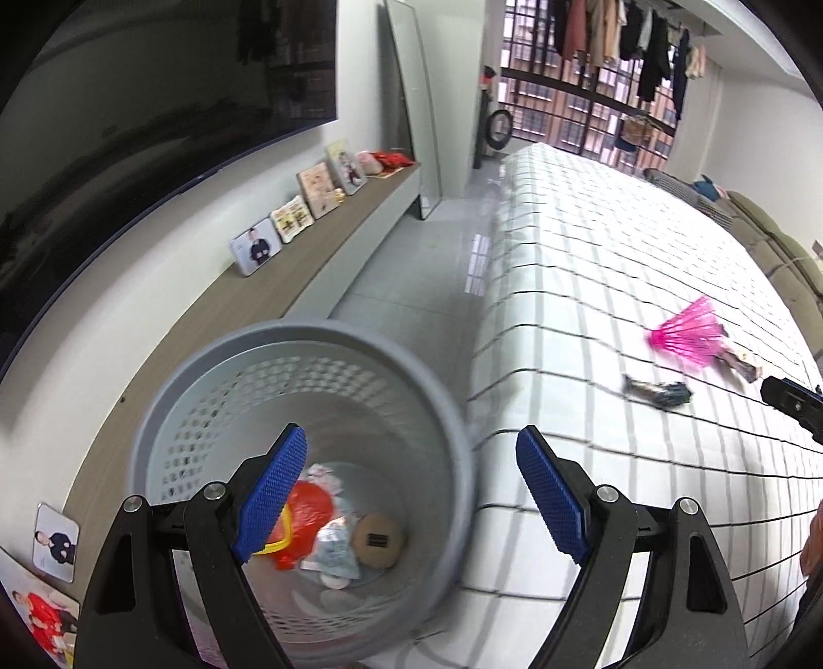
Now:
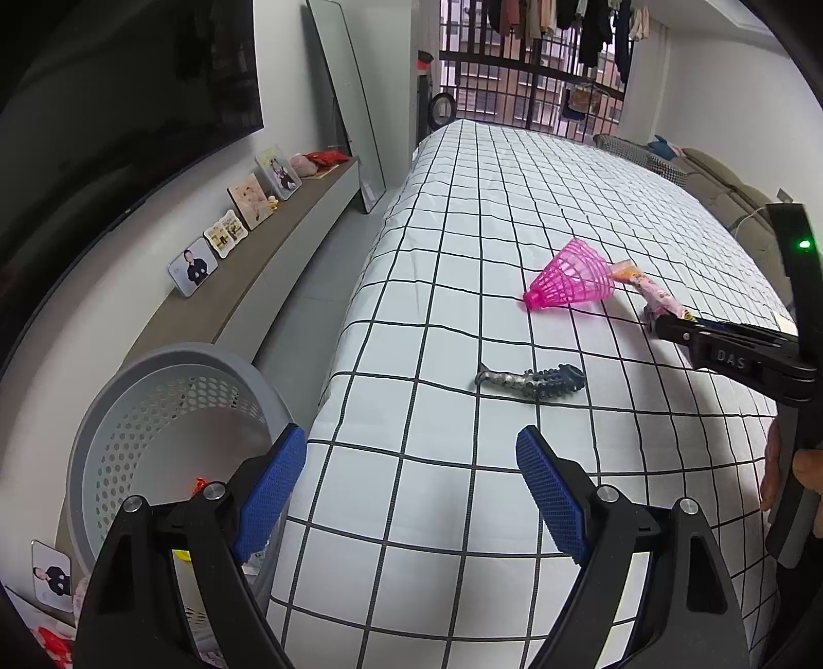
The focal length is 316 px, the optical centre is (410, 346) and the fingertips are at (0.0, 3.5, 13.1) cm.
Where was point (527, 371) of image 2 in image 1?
[659, 384]
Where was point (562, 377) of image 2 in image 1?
[681, 391]
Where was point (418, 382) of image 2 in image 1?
[588, 384]
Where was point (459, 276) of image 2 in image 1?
[592, 297]
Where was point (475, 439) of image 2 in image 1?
[630, 433]
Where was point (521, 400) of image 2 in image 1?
[653, 406]
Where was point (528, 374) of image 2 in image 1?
[660, 385]
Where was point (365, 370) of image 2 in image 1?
[546, 369]
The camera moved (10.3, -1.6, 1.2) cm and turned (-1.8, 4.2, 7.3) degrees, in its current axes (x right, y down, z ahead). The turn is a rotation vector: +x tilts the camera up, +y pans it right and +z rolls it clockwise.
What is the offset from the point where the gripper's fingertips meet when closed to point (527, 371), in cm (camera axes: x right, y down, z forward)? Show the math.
In image 1: (659, 384)
Lens distortion: too large to triangulate
Estimated depth ≈ 18.2 cm
Right of the camera ≈ 7.1 cm
Down from the camera ≈ 1.6 cm
Offset = (right, down, depth) − fingertips = (7.1, 1.6, 18.2) − (0.0, 3.5, 13.1) = (7.1, -1.9, 5.1) cm
Between the fingers? no
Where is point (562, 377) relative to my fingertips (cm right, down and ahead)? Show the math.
In image 1: (681, 391)
Lens distortion: too large to triangulate
Estimated depth ≈ 17.6 cm
Right of the camera ≈ 9.2 cm
Down from the camera ≈ 1.9 cm
Offset = (right, down, depth) − fingertips = (9.2, 1.9, 17.6) − (0.0, 3.5, 13.1) = (9.2, -1.6, 4.5) cm
Between the fingers? no
